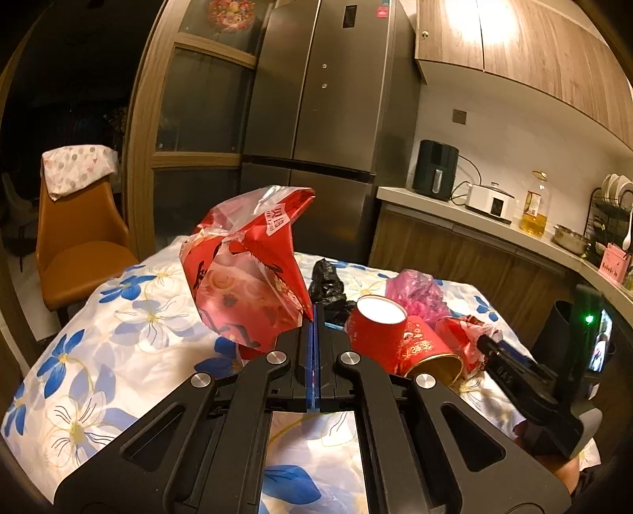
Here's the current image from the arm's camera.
[request] between the flowered tablecloth at (119, 336) and the large red snack bag at (245, 277) which is further from camera
[reply] The flowered tablecloth
[request] Let me know the depth of point (223, 257).
[reply] ~11.7 centimetres
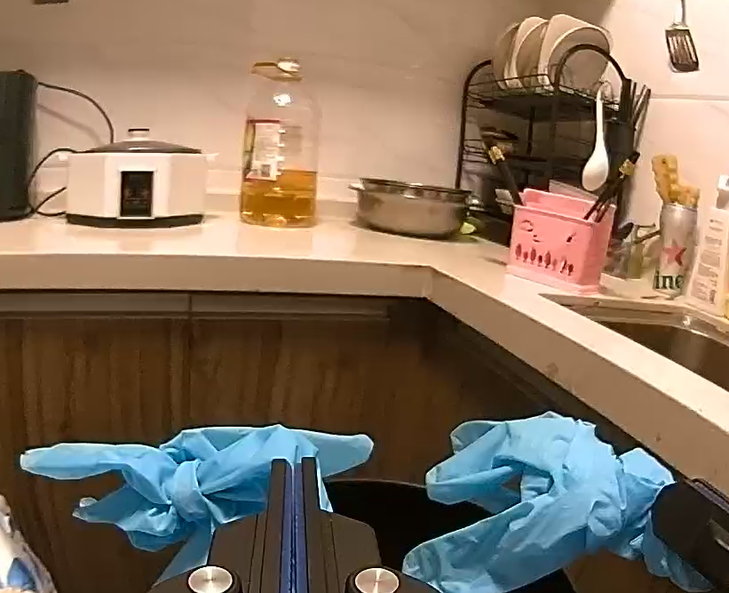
[request] between the crumpled blue glove at (202, 481) and point (554, 284) which is further from camera
[reply] Point (554, 284)
[request] Let me know the depth of point (475, 68).
[reply] ~135.9 centimetres
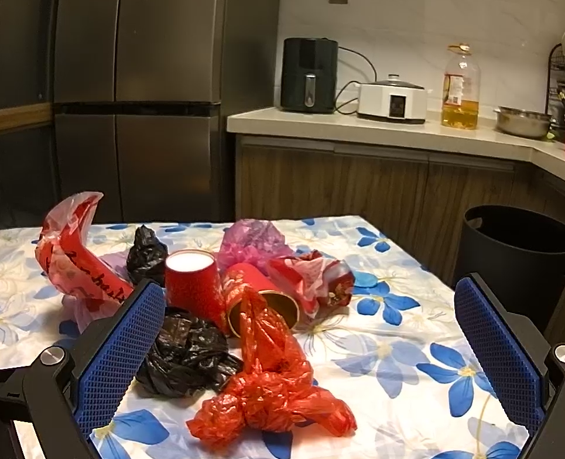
[request] between the bin at (519, 255) and point (153, 26) which is further from camera
[reply] Point (153, 26)
[request] Let me know the depth of the red bag at (270, 387).
[reply] ~26.2 centimetres
